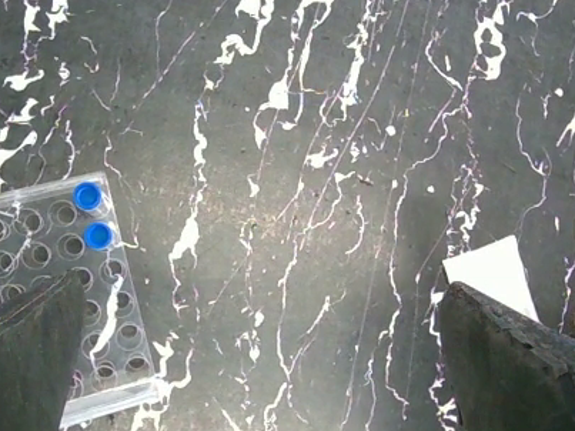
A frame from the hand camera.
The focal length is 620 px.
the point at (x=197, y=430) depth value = 15 in
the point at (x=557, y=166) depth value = 18 in
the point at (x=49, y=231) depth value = 14 in
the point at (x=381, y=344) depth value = 16 in
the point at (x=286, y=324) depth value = 16 in
